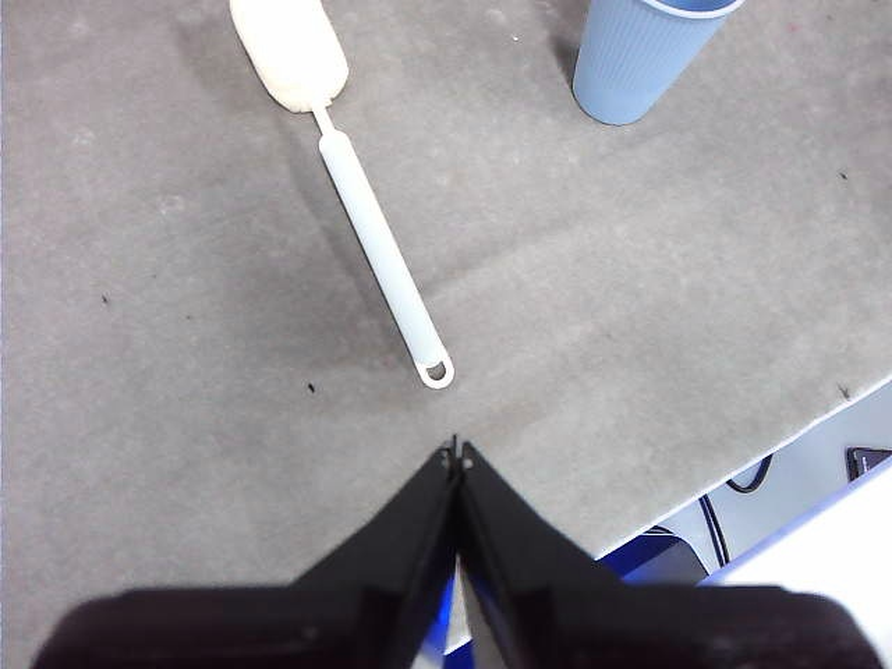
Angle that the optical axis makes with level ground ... 69 deg
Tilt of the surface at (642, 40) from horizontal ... 83 deg
